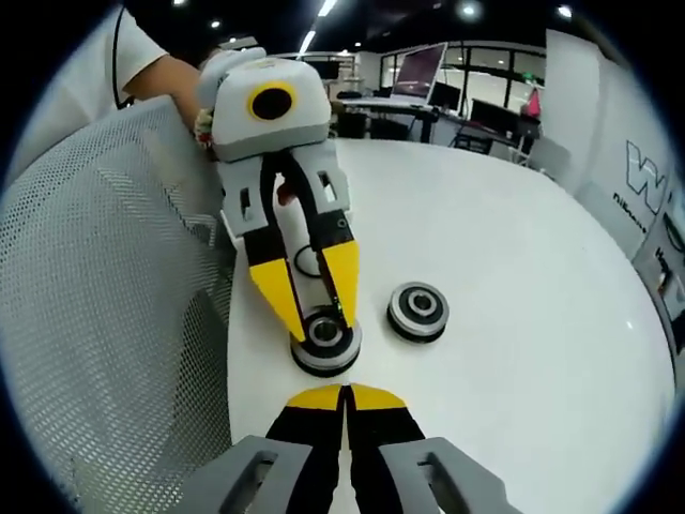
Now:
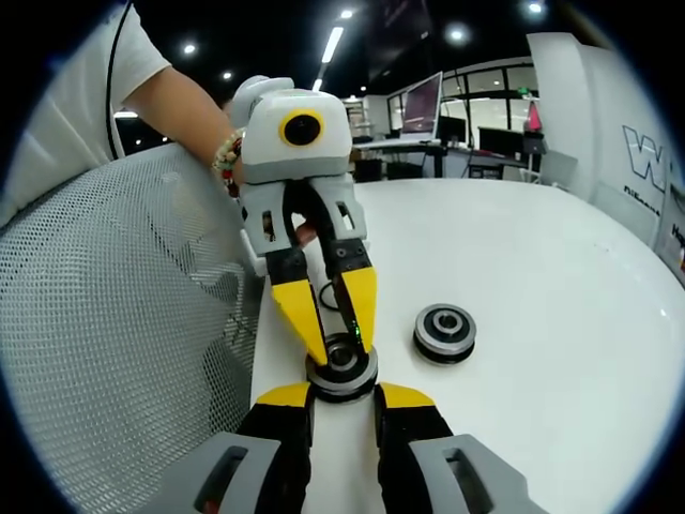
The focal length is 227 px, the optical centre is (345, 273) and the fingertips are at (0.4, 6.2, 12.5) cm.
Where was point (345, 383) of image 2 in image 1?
[329, 358]
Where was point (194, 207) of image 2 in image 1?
[172, 158]
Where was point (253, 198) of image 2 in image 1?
[229, 175]
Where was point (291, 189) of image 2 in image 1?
[269, 161]
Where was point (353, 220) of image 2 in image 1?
[336, 190]
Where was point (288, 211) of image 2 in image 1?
[267, 184]
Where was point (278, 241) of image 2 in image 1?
[255, 219]
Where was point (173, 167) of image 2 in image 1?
[155, 122]
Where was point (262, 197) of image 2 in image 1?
[239, 173]
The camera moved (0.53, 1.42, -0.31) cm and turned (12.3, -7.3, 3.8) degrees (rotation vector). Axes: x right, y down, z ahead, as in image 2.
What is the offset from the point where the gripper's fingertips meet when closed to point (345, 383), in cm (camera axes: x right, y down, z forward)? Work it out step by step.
In image 1: (329, 358)
Lens distortion: too large to triangulate
Estimated depth: about 10.9 cm
Right of the camera: about 0.0 cm
Down from the camera: about 5.8 cm
Offset = (right, down, depth) - fingertips = (0.0, 5.8, 10.9) - (0.4, 6.2, 12.5) = (-0.4, -0.4, -1.6) cm
Between the fingers? yes
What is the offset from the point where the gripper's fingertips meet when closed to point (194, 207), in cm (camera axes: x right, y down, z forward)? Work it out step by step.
In image 1: (172, 158)
Lens distortion: too large to triangulate
Estimated depth: about 19.1 cm
Right of the camera: about -15.7 cm
Down from the camera: about -6.9 cm
Offset = (right, down, depth) - fingertips = (-15.7, -6.9, 19.1) - (0.4, 6.2, 12.5) = (-16.1, -13.1, 6.6) cm
Between the fingers? no
